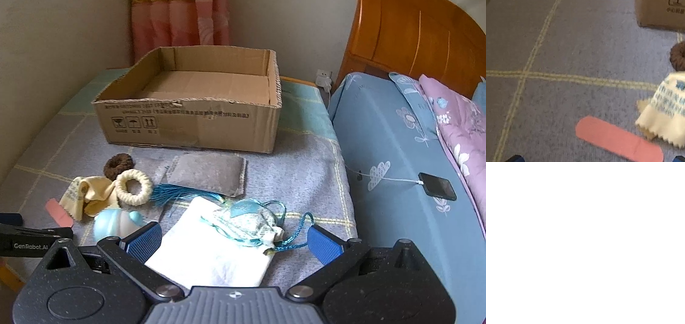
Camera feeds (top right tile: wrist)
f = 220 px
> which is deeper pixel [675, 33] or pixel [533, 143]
pixel [675, 33]
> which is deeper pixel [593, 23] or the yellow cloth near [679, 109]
pixel [593, 23]
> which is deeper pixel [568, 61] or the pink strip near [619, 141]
pixel [568, 61]
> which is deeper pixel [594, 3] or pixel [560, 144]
pixel [594, 3]
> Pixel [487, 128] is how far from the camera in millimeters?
169
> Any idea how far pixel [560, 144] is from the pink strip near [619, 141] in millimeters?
43
